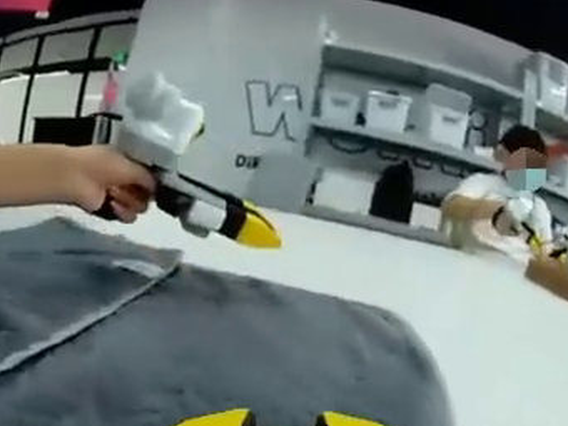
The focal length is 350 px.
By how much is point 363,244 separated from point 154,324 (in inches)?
25.79

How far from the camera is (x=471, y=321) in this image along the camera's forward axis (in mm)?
386

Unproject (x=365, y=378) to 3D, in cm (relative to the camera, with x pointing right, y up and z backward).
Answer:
(5.6, -11.0, -21.5)

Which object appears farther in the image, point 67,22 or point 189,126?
point 67,22

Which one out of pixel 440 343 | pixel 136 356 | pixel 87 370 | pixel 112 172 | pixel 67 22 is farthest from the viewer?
pixel 67 22

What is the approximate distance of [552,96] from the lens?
1956 mm

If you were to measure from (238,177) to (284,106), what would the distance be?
698 mm

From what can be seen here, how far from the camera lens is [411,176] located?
2430 millimetres

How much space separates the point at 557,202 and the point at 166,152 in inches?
126.59

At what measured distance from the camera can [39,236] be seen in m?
0.369

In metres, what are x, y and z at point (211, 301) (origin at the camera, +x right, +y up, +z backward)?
(-0.064, -0.078, -0.302)

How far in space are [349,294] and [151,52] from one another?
9.666ft

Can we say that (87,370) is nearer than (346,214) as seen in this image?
Yes

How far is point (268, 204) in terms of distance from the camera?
6.543ft

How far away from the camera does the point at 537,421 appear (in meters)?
0.174

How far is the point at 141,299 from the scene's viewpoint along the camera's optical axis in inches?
10.79

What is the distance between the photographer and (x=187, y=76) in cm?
270.8

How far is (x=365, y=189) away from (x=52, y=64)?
12.762ft

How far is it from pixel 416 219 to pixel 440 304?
2104mm

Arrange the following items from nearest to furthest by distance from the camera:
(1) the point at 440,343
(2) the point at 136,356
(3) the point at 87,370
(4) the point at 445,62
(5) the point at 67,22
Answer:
(3) the point at 87,370
(2) the point at 136,356
(1) the point at 440,343
(4) the point at 445,62
(5) the point at 67,22

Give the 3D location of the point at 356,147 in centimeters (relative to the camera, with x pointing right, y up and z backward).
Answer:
(57.3, 52.1, -272.9)

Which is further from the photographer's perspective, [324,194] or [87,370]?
[324,194]

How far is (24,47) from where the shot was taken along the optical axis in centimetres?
340.1
